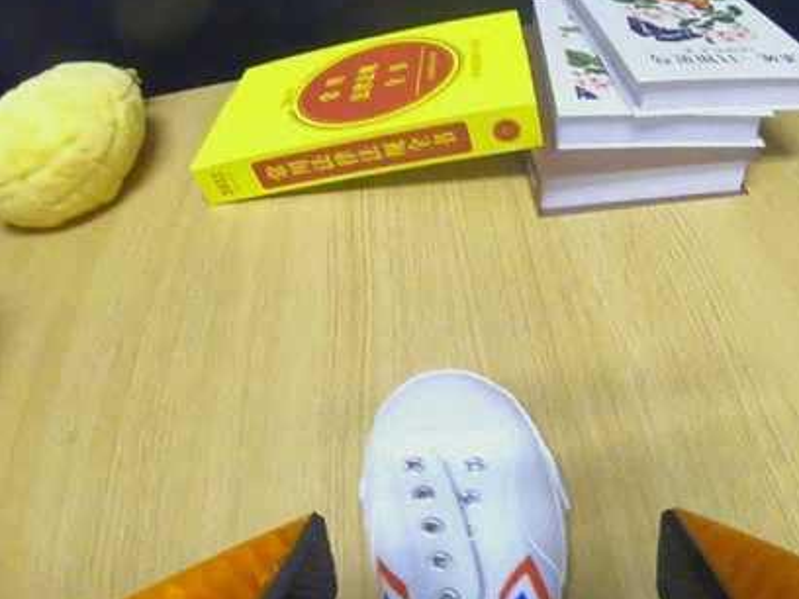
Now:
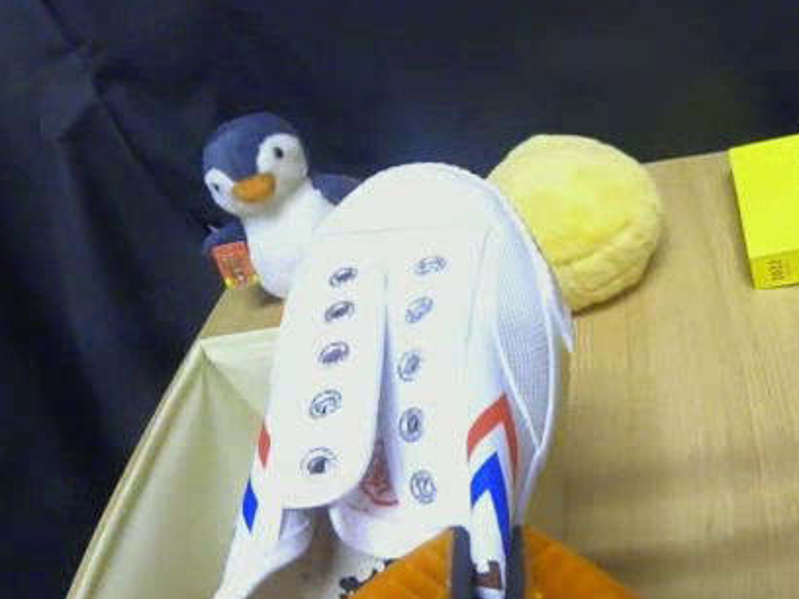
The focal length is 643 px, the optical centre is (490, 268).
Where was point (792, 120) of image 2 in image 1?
[355, 44]
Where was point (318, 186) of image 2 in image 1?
out of view
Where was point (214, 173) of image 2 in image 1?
out of view
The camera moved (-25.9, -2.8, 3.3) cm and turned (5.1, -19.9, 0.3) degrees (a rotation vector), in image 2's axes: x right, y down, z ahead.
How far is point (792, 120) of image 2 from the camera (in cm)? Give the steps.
In image 1: (355, 44)
Lens distortion: too large to triangulate
Depth: about 66.7 cm
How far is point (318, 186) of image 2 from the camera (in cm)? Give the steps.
In image 1: out of view, so can't triangulate
Depth: about 57.8 cm
